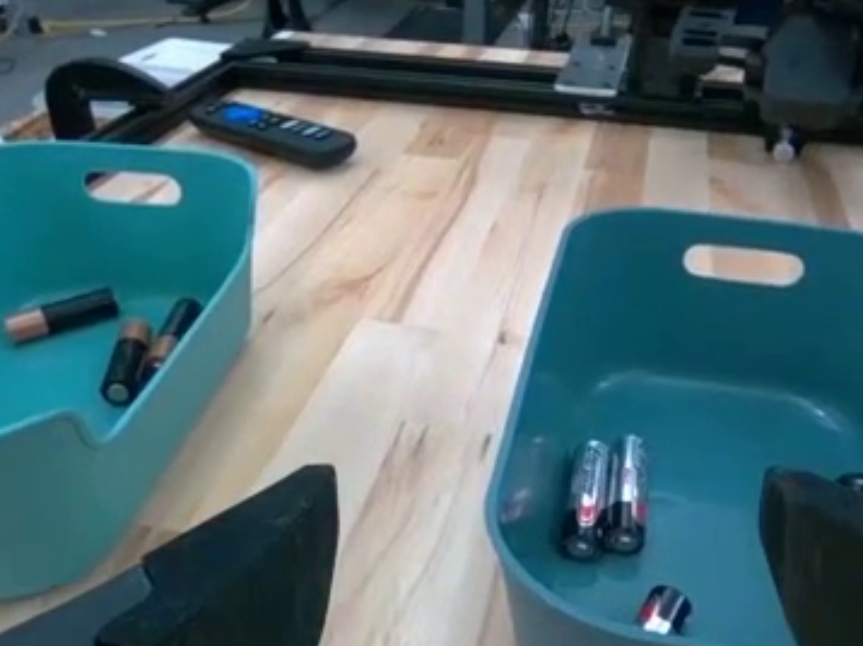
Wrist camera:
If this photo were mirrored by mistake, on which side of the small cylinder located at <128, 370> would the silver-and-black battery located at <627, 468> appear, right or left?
left
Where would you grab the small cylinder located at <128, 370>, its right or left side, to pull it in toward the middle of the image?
right
